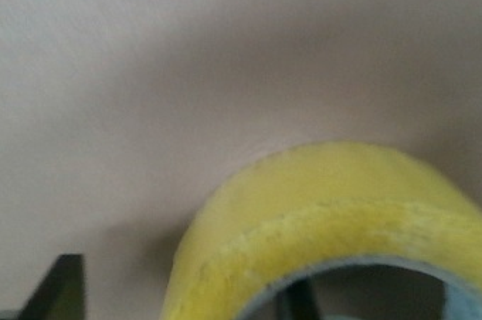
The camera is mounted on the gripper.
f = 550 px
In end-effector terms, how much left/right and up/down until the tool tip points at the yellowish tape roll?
You'd go 3.2 cm to the right and 3.5 cm up.

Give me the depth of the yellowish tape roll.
Estimated at 12.8 cm.

